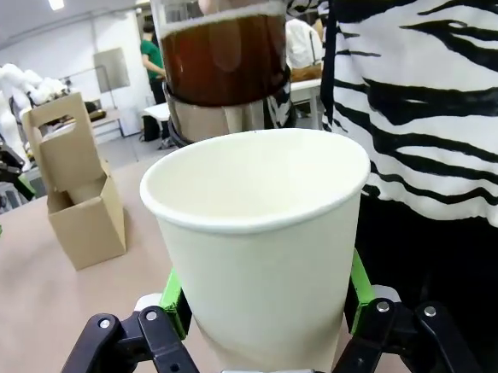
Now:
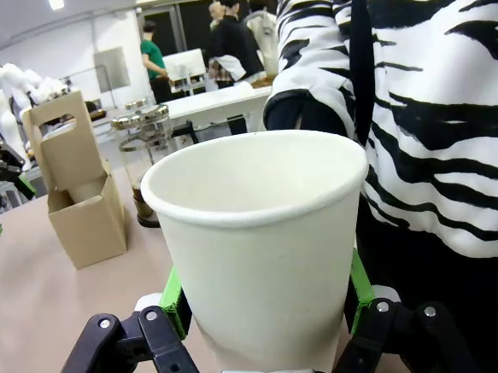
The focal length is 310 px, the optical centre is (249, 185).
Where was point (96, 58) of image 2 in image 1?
[96, 58]
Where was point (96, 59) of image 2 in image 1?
[95, 59]
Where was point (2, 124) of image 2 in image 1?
[2, 124]
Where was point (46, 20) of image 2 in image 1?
[46, 21]
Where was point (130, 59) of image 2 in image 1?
[130, 59]
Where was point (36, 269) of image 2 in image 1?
[35, 270]
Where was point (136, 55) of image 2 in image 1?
[136, 55]
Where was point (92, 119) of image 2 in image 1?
[92, 119]
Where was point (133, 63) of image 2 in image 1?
[133, 64]
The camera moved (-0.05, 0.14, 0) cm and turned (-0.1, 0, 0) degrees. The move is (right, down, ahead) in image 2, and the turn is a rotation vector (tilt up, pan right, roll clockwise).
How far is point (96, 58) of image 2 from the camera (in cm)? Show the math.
In image 1: (96, 58)
Lens distortion: too large to triangulate
Estimated depth ≈ 528.7 cm
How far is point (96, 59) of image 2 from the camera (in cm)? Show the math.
In image 1: (95, 59)
Lens distortion: too large to triangulate
Estimated depth ≈ 528.2 cm
